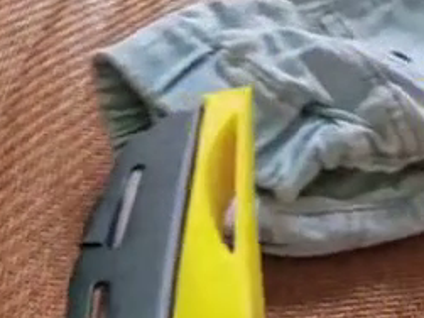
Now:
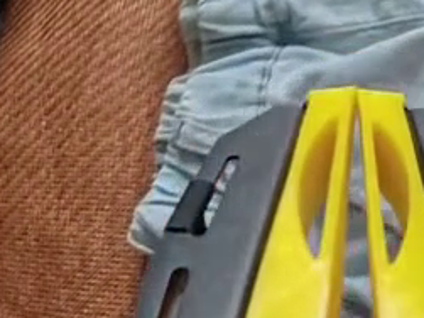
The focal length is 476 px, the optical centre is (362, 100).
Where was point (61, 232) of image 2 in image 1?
out of view
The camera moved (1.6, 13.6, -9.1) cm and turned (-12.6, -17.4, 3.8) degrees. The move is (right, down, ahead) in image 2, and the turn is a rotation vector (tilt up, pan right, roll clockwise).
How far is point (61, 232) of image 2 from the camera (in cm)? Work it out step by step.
In image 1: out of view, so can't triangulate
Depth by eye ≈ 70.0 cm
